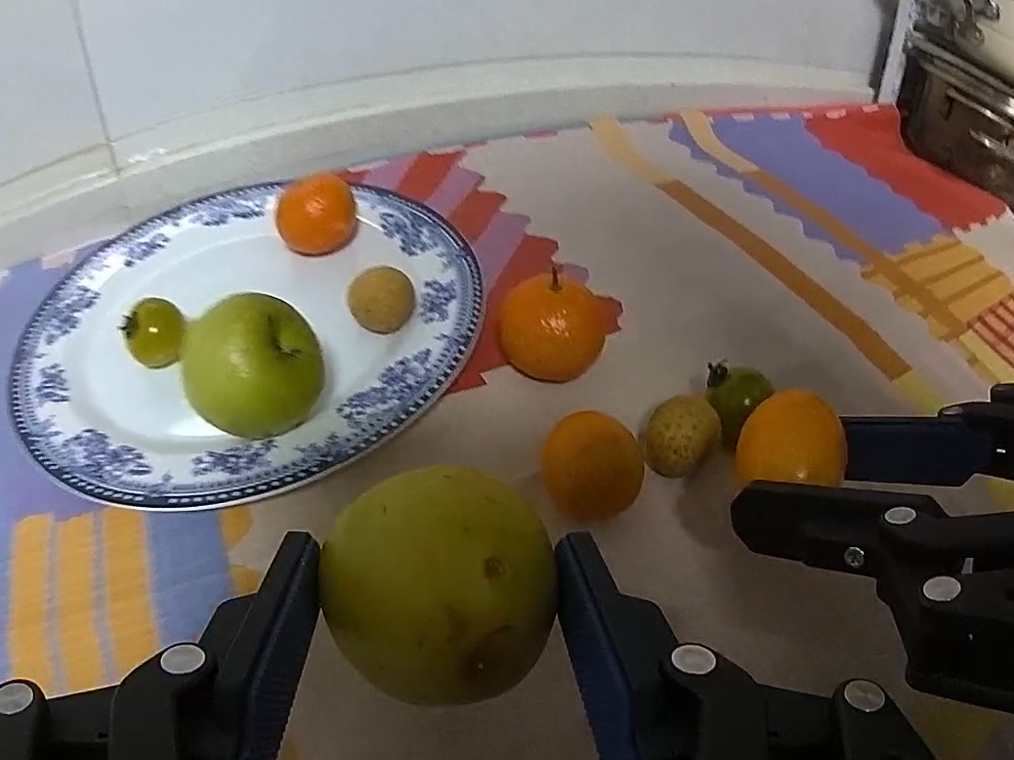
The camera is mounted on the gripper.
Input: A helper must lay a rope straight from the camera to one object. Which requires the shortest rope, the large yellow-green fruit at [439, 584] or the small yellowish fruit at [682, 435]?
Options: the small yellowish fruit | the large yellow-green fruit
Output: the large yellow-green fruit
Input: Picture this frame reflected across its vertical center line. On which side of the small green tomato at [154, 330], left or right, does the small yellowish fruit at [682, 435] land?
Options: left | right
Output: left
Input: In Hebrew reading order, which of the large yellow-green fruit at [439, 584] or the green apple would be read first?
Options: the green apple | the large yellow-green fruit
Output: the large yellow-green fruit
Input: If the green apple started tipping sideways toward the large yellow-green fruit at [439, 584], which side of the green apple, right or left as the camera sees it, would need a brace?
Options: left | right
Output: right
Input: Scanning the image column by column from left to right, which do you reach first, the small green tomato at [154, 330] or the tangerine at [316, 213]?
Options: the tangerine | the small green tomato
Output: the small green tomato
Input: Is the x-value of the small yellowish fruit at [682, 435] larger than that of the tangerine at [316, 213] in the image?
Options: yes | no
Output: yes
